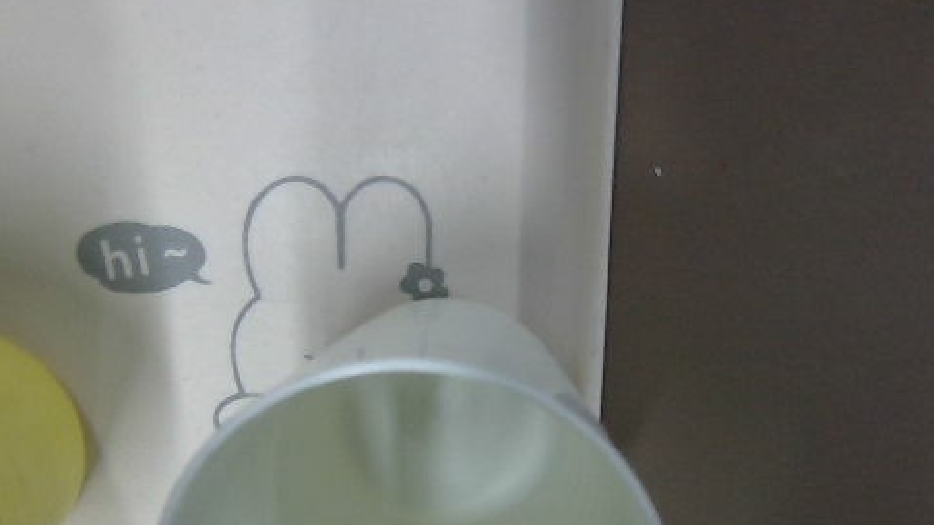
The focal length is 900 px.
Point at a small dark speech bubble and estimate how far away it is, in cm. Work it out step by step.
Position in the image: (126, 256)
Edge pixels: (78, 256), (206, 256)
Size in pixels = 206 - 78 = 128 px
Physical size ≈ 2.8 cm
Depth = focal length · physical size / size in pixels = 900 · 2.8 / 128 = 19.7 cm
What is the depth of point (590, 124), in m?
0.195
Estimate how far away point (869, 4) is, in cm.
19.3
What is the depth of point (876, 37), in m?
0.195
